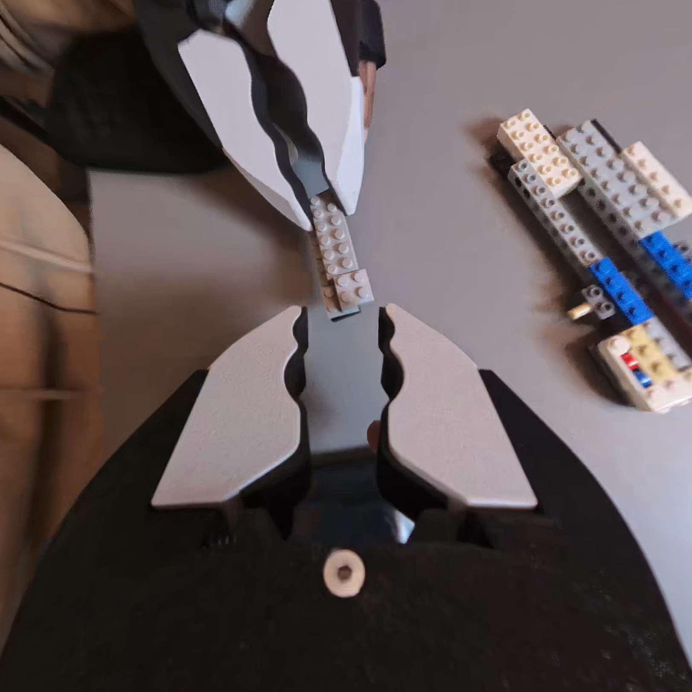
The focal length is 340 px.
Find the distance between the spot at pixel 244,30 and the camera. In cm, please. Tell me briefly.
Relative to the camera, the spot at pixel 244,30 sits at a depth of 15.1 centimeters.
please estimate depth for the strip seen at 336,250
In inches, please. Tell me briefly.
The depth of the strip seen at 336,250 is 6.6 inches.
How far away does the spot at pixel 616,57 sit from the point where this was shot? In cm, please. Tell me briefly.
The depth of the spot at pixel 616,57 is 18.1 centimeters.
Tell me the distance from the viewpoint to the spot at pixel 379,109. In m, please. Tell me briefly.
The spot at pixel 379,109 lies at roughly 0.209 meters from the camera.
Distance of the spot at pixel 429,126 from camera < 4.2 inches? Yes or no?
no
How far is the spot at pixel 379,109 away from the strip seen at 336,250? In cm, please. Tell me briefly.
Between the spot at pixel 379,109 and the strip seen at 336,250, the distance is 11.3 centimeters.
